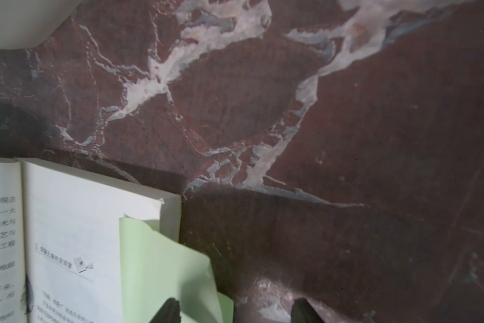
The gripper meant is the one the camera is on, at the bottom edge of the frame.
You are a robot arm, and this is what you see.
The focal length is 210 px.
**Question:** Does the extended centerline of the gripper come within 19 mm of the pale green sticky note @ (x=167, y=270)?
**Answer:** no

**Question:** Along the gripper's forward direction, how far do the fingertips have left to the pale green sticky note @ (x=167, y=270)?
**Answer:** 0.7 in

